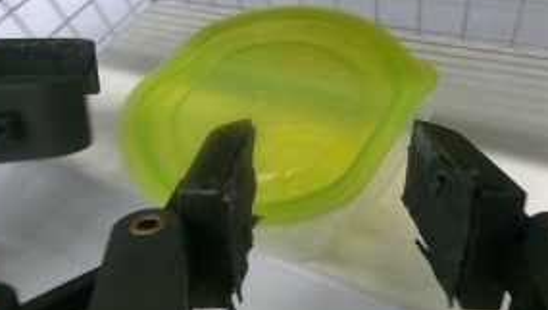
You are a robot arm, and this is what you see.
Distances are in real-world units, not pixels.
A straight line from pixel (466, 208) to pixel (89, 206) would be 21 cm long.
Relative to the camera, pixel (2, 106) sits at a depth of 11 cm.
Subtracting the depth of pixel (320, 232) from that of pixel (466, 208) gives -11 cm.
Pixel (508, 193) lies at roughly 7 cm from the camera.
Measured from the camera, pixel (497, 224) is 7 cm away.
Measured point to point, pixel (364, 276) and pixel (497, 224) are 10 cm apart.
